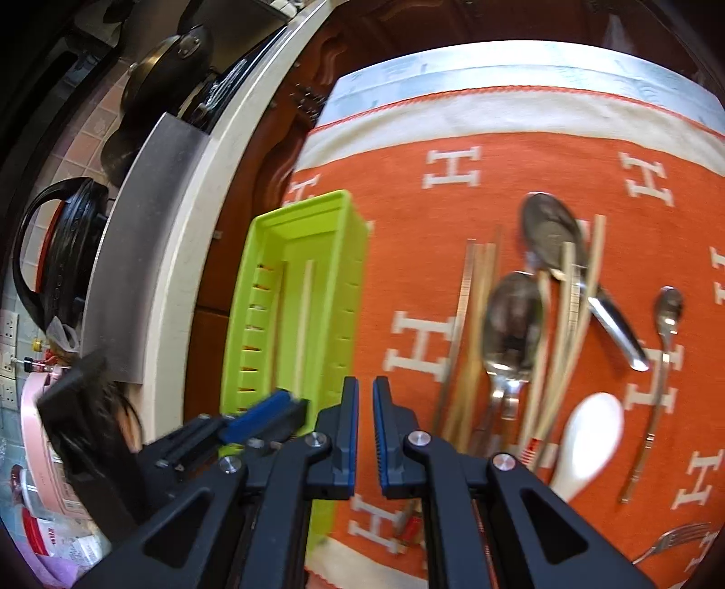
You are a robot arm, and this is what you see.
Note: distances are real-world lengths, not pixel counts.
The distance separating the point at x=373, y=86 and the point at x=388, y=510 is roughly 46.9 cm.
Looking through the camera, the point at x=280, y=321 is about 26.2 cm away.
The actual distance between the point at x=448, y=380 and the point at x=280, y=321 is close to 16.7 cm.
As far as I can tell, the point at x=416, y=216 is 21.0 cm from the camera.
